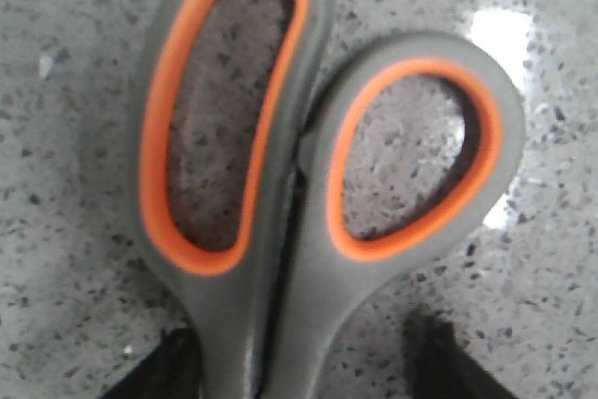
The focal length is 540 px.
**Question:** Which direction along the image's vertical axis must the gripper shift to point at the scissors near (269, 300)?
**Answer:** up

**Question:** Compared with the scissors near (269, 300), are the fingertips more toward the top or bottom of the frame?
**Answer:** bottom

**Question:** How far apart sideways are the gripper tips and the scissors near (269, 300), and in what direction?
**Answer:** 0.9 centimetres to the left

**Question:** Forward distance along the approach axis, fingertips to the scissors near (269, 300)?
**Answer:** about 0.6 centimetres

